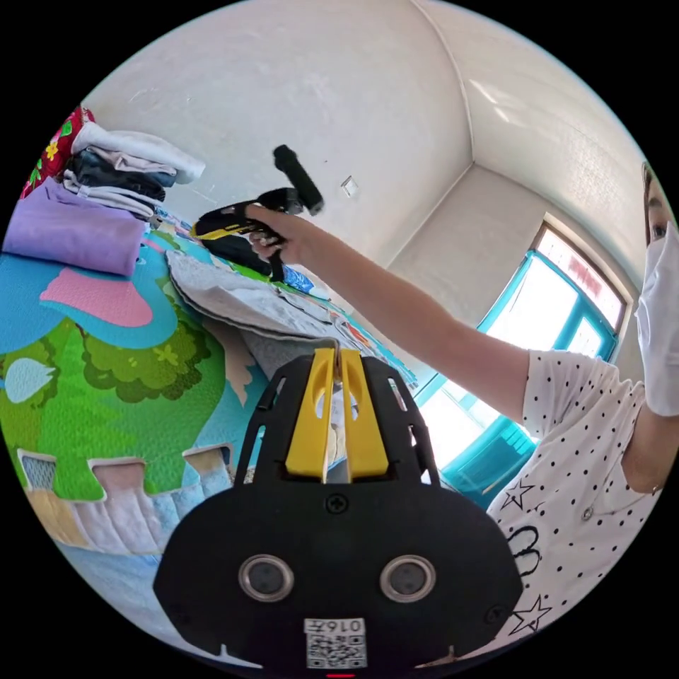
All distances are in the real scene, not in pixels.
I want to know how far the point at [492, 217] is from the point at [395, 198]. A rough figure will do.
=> approximately 1.12m
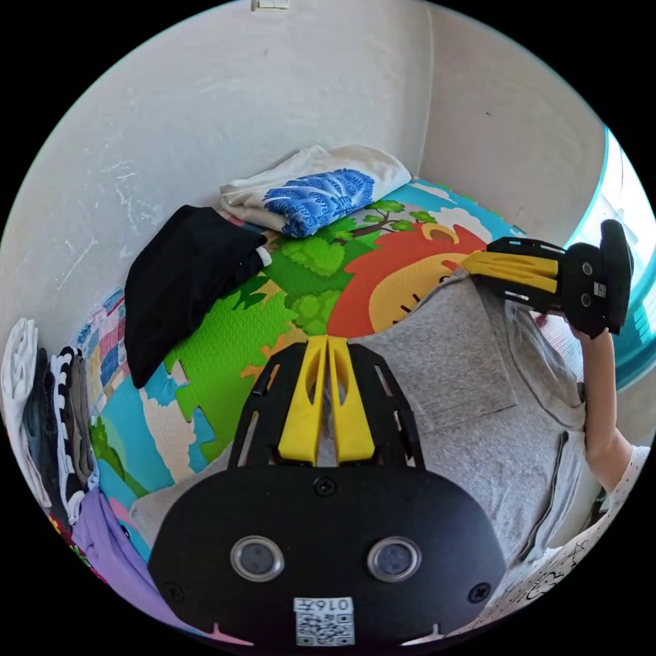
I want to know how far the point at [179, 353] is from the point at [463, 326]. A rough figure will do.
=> approximately 0.38m
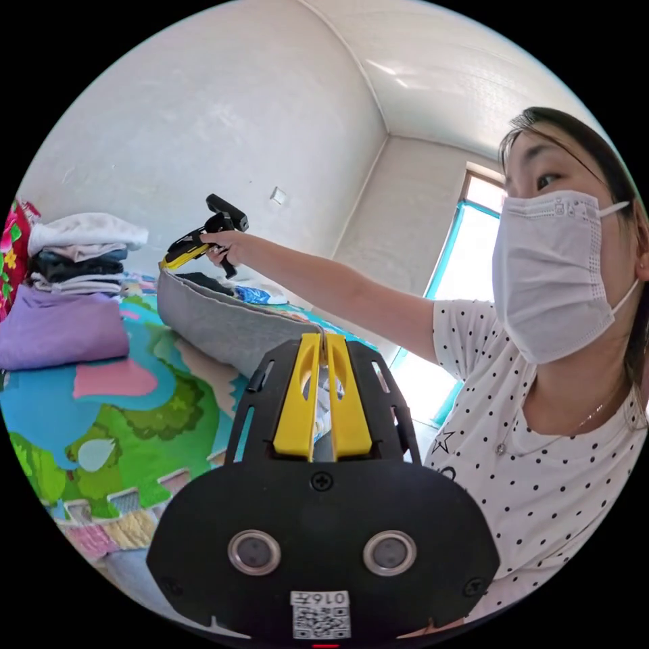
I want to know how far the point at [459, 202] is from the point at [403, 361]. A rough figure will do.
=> approximately 1.99m
